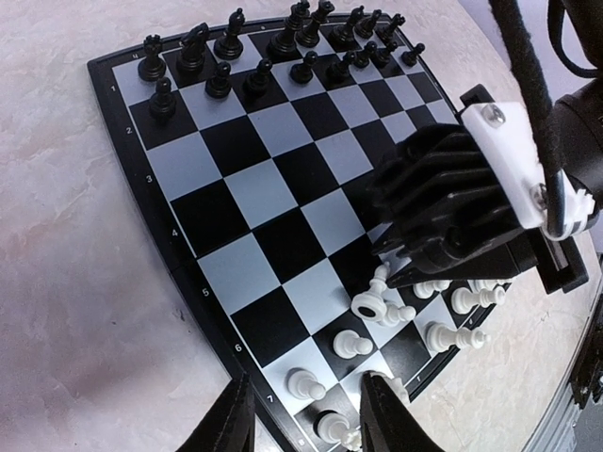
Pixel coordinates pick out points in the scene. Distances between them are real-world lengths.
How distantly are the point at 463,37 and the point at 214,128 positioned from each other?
0.400m

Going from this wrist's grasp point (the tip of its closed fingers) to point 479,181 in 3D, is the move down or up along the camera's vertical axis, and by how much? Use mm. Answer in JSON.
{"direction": "up", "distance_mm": 62}

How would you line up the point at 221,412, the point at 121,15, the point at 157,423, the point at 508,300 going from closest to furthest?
the point at 221,412
the point at 157,423
the point at 121,15
the point at 508,300

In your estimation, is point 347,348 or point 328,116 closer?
point 347,348

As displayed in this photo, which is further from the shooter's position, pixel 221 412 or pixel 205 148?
pixel 205 148

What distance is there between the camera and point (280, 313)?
16.7 cm

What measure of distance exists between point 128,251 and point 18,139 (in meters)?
0.104

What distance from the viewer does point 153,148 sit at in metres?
0.163

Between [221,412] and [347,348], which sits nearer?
[221,412]

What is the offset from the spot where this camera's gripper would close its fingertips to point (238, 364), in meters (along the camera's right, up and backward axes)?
(-0.033, -0.017, -0.059)

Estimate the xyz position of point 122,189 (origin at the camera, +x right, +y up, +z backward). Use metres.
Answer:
(-0.100, 0.021, -0.166)

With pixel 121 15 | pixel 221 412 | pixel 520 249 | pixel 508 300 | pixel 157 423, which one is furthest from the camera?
pixel 508 300

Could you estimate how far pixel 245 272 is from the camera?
166 mm

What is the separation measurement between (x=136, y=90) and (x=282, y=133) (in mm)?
92

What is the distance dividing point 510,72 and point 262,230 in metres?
0.488

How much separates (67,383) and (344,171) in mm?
202

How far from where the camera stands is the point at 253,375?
6.06 inches

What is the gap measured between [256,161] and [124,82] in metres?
0.094

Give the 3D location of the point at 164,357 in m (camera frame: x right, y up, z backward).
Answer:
(-0.072, -0.068, -0.153)

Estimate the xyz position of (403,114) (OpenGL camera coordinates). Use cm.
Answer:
(8.0, 8.8, -24.4)

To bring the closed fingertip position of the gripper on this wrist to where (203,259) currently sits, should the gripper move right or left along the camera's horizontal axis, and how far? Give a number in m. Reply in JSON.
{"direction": "left", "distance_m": 0.051}

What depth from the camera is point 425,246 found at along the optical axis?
7.9 centimetres

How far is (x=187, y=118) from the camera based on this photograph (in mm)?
174

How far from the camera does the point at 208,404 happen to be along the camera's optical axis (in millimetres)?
155

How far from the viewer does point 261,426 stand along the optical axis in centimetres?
16.1

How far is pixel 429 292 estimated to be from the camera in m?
0.200

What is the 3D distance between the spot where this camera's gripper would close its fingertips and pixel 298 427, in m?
0.082
